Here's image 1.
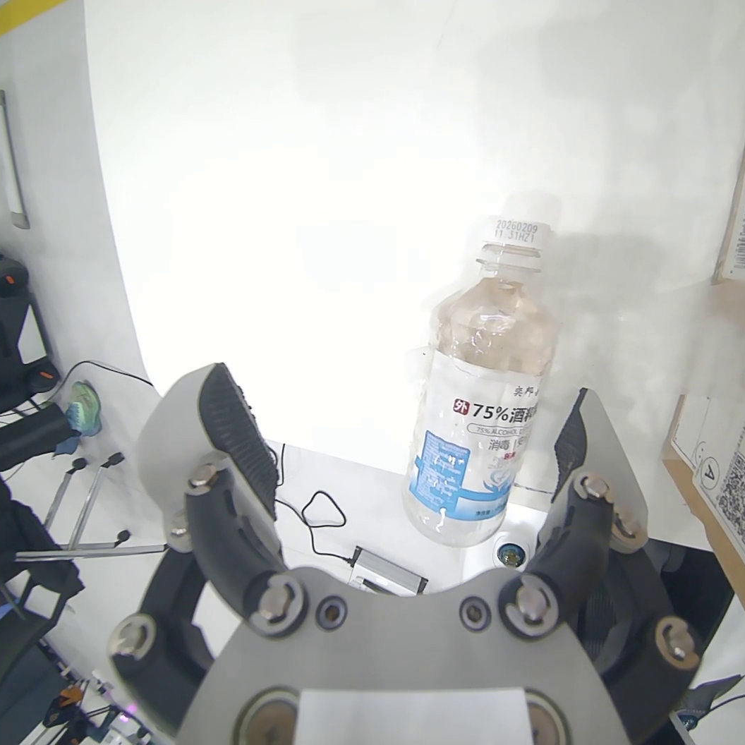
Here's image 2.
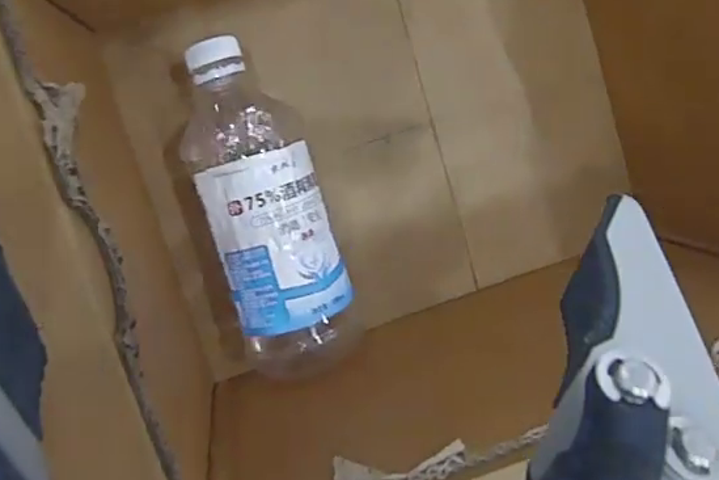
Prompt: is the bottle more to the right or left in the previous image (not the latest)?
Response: Right

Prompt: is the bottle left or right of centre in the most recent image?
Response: Left

